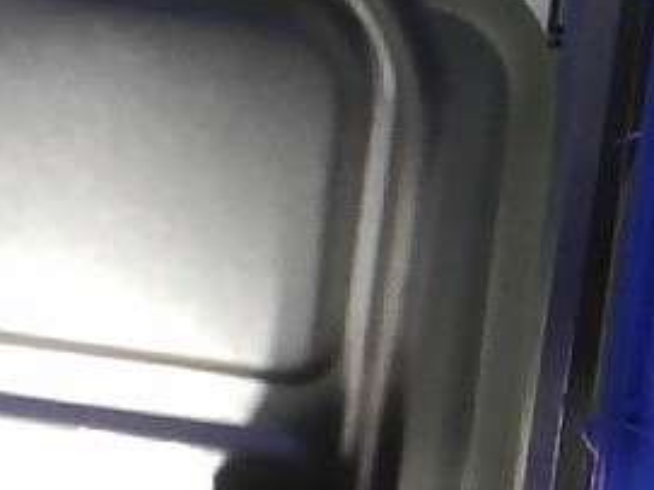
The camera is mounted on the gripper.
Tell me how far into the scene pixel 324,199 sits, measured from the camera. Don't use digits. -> Twelve centimetres.
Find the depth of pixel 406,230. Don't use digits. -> Twelve centimetres.
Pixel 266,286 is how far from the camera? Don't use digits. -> Twelve centimetres.
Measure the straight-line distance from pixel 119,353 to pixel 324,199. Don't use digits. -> Three centimetres.
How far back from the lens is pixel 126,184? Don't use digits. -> Twelve centimetres.
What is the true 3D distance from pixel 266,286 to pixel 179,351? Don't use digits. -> One centimetre.
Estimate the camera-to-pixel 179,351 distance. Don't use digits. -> Thirteen centimetres.
